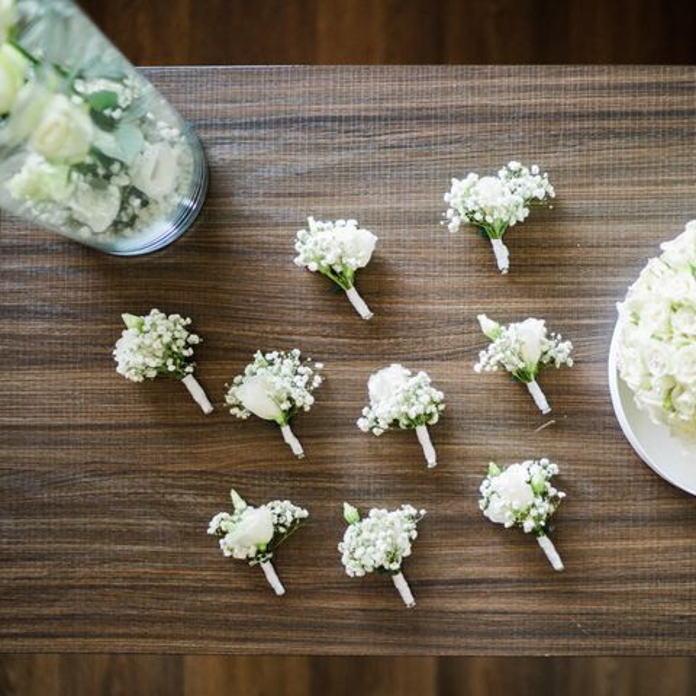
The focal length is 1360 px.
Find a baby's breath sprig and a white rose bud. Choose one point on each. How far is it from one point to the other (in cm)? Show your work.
Baby's breath sprig: at (524, 500), depth ≈ 124.1 cm
White rose bud: at (63, 132), depth ≈ 107.4 cm
Gap across the image ≈ 48.5 cm
Depth gap = 124.1 − 107.4 = 16.7 cm
Total distance = √(gap across the image² + depth gap²) = √(48.5² + 16.7²) = 51.3 cm
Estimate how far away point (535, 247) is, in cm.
128.5
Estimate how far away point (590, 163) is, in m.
1.285
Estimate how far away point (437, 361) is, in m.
1.279
